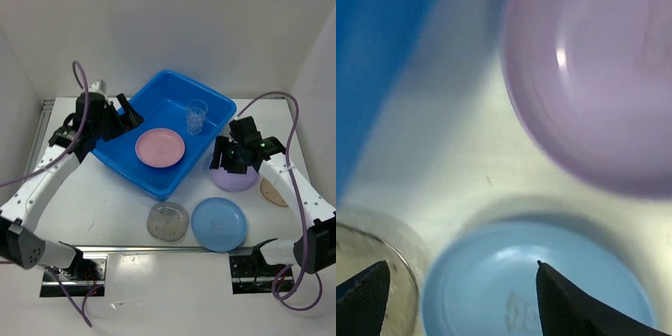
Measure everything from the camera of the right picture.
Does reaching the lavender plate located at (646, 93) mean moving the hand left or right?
Right.
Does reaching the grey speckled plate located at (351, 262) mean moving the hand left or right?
Left.
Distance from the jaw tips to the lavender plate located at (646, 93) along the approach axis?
134 mm.
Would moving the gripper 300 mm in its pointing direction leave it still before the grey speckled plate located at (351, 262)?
No.
